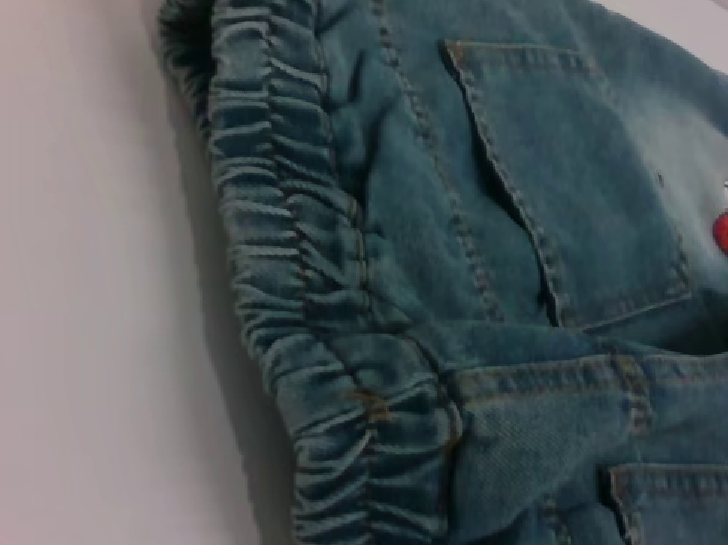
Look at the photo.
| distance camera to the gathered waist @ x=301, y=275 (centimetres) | 27.2 |
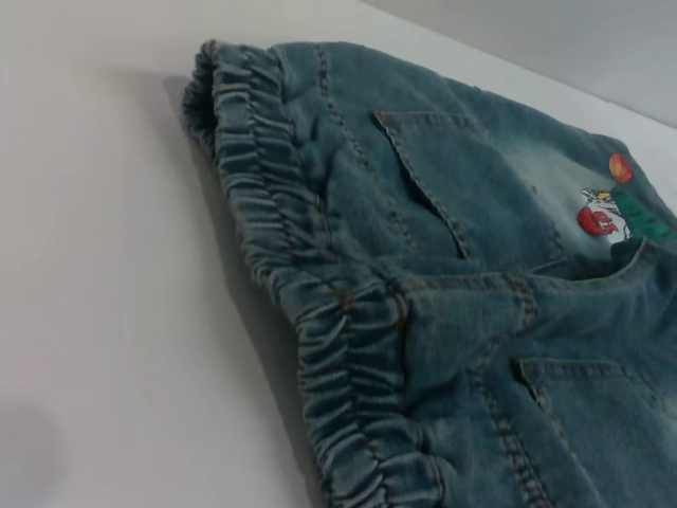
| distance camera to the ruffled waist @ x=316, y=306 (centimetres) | 27.1 |
